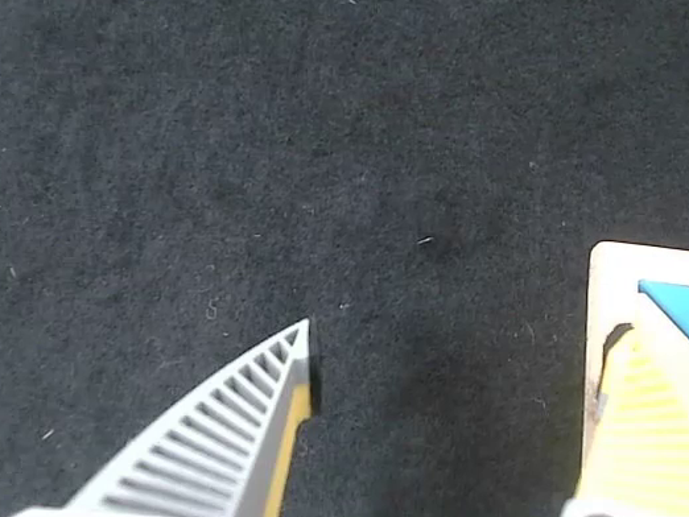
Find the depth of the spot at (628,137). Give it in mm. 178 mm from the camera.
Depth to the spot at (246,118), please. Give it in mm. Roughly 189 mm.
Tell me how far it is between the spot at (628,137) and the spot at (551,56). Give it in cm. Roughly 3.6 cm in a straight line.
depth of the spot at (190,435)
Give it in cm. 9.5 cm.
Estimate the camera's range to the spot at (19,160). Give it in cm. About 19.0 cm from the camera.
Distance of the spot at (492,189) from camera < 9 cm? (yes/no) no
